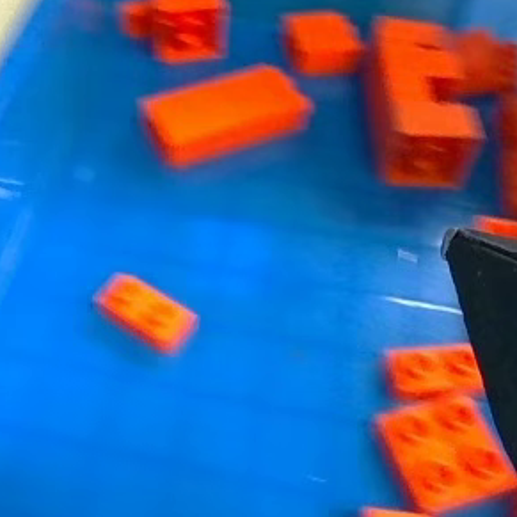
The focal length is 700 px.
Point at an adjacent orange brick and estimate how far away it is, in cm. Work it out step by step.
Location: (128, 302)
Opposite edges: (105, 286), (187, 339)
Apparent size = √((187 - 105)² + (339 - 286)²) = 98 px
True size ≈ 3.5 cm
Depth = focal length · true size / apparent size = 700 · 3.5 / 98 = 25.0 cm
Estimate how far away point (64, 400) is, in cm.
22.7
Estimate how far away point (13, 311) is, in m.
0.248
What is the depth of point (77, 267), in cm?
26.0
